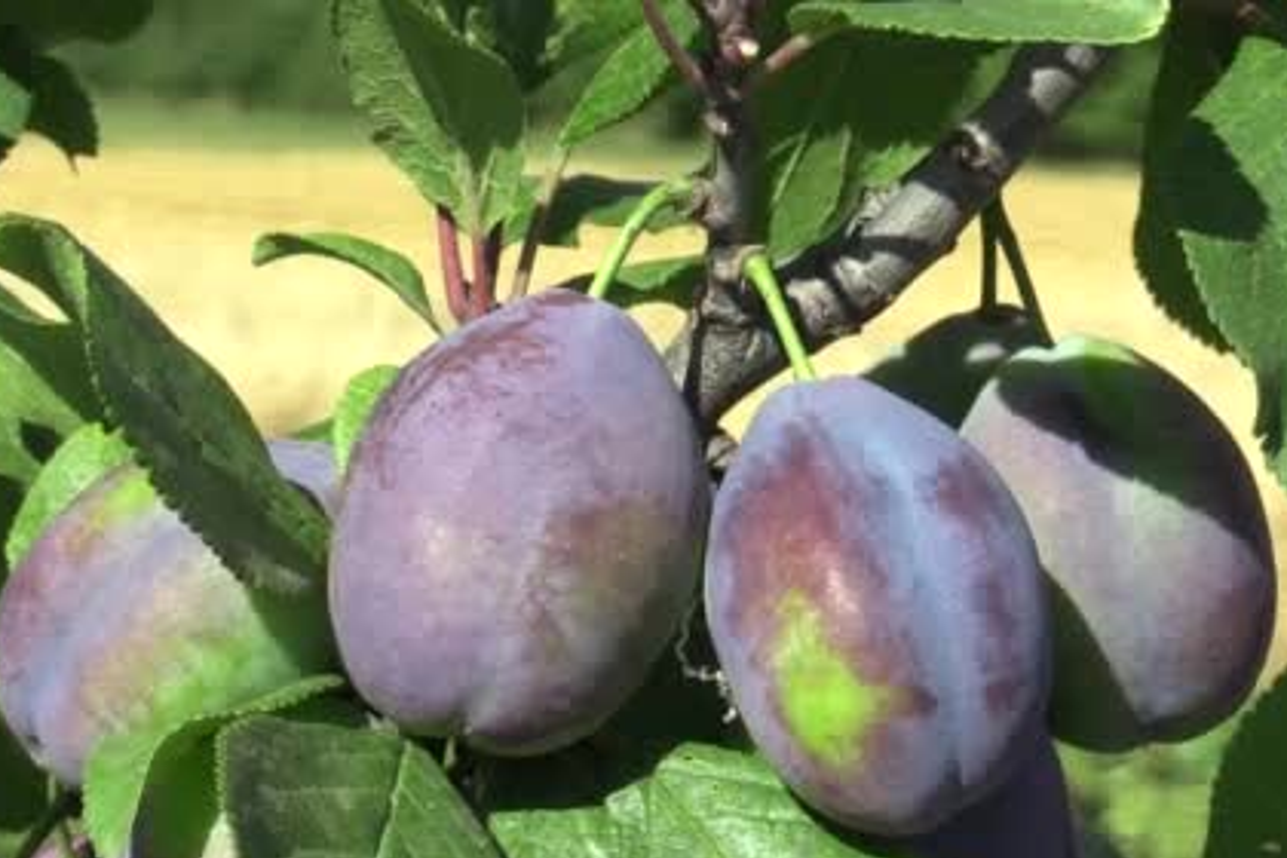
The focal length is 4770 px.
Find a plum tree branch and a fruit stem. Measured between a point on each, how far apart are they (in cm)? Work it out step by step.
Plum tree branch: at (880, 234), depth ≈ 53.5 cm
Fruit stem: at (1018, 265), depth ≈ 56.5 cm
Difference across the image ≈ 1.8 cm
Depth difference = 56.5 − 53.5 = 3.0 cm
Total distance = √(difference across the image² + depth difference²) = √(1.8² + 3.0²) = 3.5 cm
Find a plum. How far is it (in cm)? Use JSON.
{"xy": [522, 531], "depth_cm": 48.5}
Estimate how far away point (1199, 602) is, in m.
0.52
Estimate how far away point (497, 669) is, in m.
0.49
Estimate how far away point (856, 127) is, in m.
0.53
